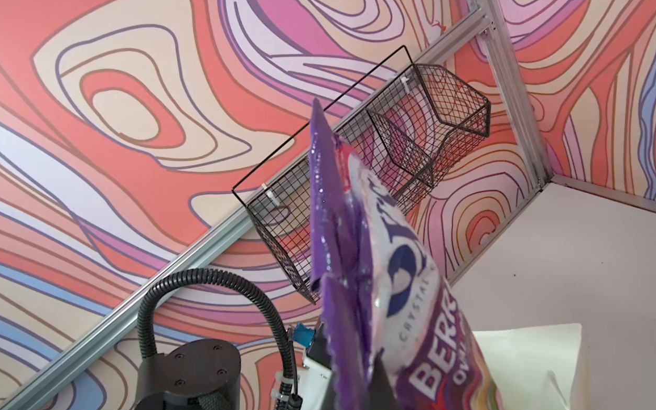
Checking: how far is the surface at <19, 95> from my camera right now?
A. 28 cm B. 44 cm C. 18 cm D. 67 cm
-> B
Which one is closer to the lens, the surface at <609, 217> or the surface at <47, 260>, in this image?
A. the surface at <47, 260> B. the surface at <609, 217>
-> A
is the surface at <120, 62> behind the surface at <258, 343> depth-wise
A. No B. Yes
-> A
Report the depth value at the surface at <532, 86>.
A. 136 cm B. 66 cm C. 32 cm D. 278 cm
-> B
